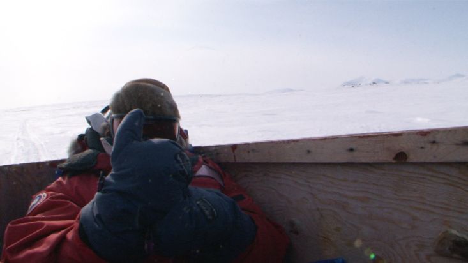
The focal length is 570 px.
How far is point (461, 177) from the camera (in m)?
1.502
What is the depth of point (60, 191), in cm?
176.3
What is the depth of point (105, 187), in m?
1.454
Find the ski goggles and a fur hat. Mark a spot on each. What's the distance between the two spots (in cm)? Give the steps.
Ski goggles: at (153, 126), depth ≈ 169.0 cm
Fur hat: at (145, 98), depth ≈ 173.5 cm
Difference in the image plane ≈ 9.2 cm
Depth difference = 173.5 - 169.0 = 4.5 cm
Total distance = sqrt(difference in the image plane^2 + depth difference^2) = sqrt(9.2^2 + 4.5^2) = 10.2 cm
